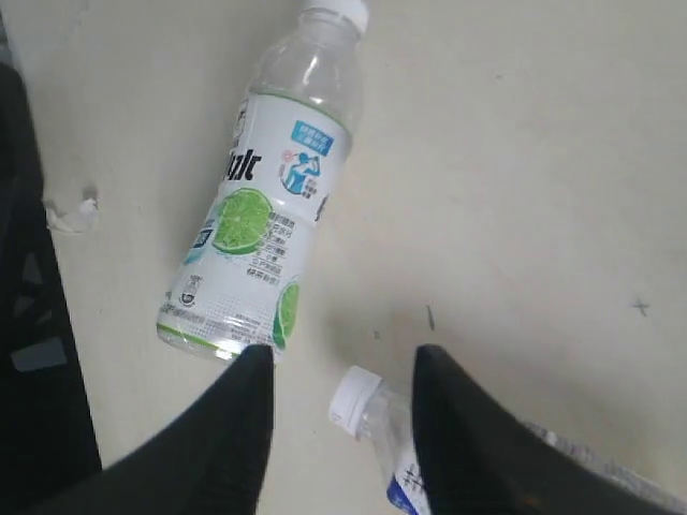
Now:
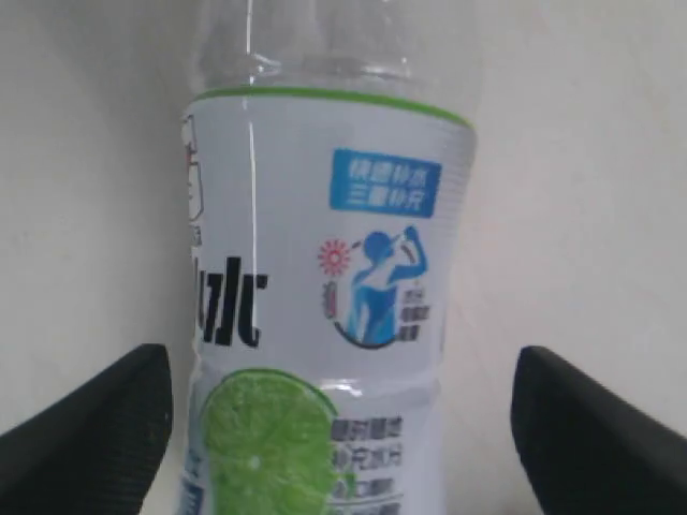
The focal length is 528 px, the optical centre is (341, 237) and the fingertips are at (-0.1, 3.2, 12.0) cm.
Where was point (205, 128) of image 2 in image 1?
[252, 104]
